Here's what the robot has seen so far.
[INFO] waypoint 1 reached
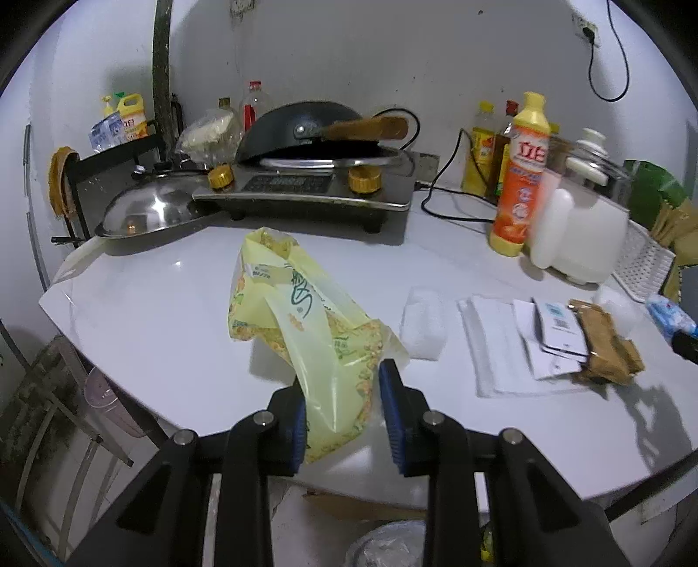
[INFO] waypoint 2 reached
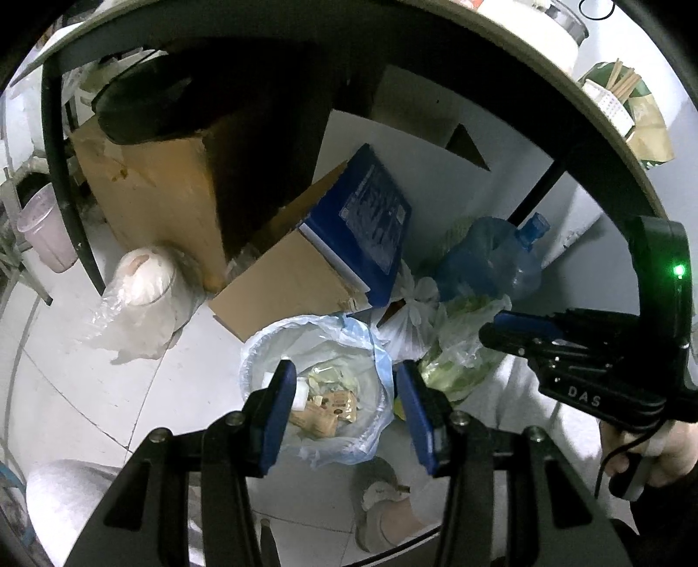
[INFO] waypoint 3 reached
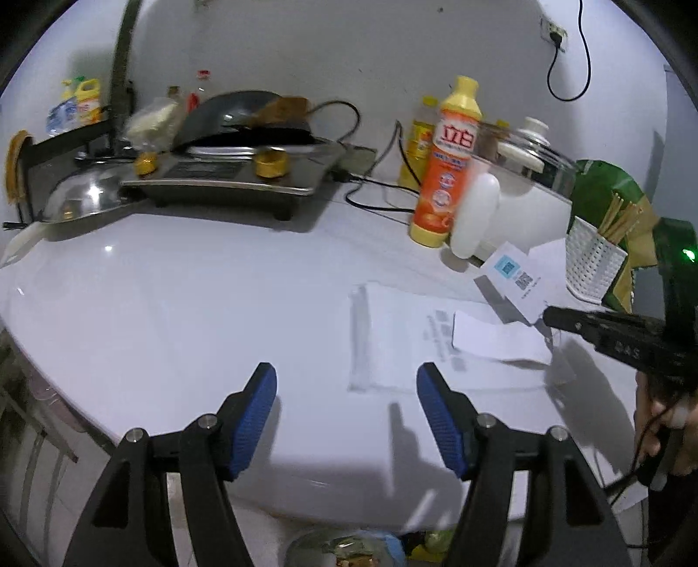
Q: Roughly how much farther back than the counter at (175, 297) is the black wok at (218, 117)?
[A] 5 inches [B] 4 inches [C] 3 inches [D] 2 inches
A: [A]
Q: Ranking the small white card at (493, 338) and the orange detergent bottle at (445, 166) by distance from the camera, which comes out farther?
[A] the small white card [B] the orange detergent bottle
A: [B]
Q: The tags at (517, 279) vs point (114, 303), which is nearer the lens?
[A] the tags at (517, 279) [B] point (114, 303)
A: [B]
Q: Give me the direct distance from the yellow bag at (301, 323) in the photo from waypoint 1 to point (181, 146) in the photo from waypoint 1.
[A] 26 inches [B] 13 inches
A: [A]
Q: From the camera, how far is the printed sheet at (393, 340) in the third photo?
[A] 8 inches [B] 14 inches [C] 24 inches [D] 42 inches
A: [A]
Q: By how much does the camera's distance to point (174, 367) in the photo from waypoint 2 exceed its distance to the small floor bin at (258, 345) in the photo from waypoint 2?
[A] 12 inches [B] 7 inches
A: [B]
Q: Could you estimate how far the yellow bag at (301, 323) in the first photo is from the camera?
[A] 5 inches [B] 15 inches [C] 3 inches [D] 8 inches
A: [A]
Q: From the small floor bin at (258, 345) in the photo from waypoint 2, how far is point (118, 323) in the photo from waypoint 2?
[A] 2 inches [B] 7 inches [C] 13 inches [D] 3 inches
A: [C]
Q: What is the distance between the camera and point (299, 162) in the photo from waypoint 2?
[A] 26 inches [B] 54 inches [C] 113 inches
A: [A]
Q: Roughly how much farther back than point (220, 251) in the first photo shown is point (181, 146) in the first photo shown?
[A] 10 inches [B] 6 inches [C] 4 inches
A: [B]
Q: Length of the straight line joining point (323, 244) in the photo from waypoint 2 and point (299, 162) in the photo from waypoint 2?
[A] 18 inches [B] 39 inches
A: [A]
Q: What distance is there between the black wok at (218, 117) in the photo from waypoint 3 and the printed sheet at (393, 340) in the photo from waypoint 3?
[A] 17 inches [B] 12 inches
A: [A]
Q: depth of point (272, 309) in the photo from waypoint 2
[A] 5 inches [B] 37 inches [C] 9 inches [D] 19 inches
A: [D]
